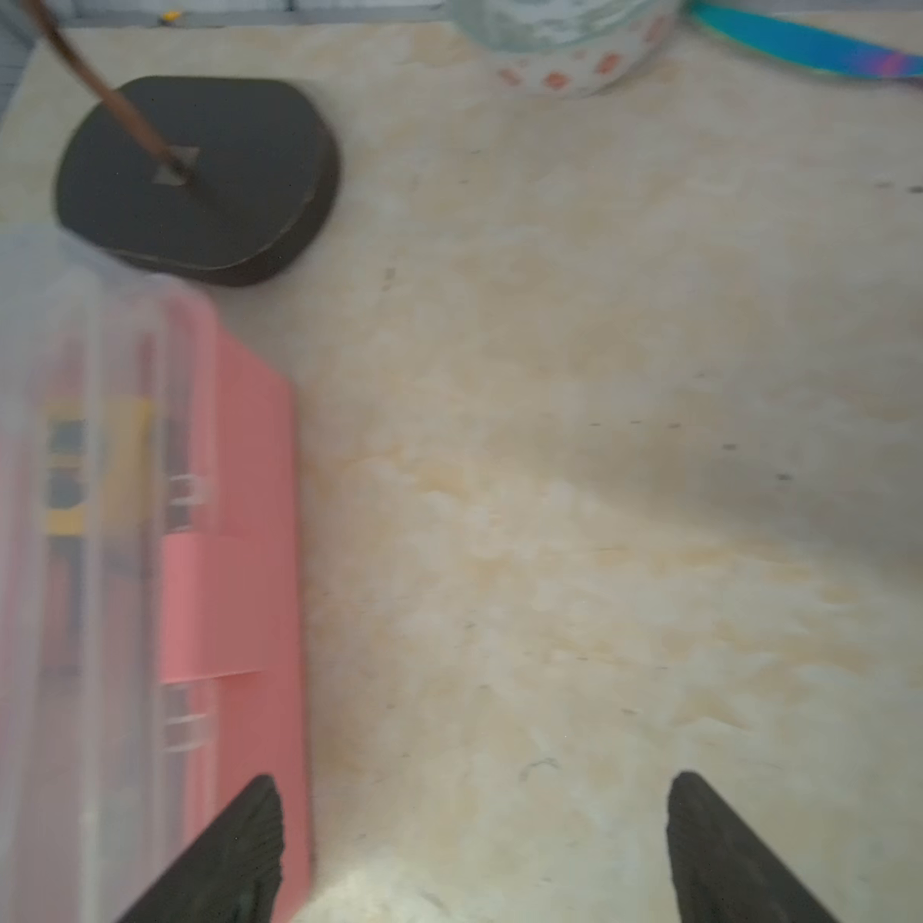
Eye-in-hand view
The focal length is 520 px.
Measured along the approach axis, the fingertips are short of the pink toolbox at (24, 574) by 62mm.
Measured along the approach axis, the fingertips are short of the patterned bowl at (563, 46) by 237mm.
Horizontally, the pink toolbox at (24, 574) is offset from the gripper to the left.
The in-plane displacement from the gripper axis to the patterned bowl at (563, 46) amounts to 37mm to the right and 147mm up.
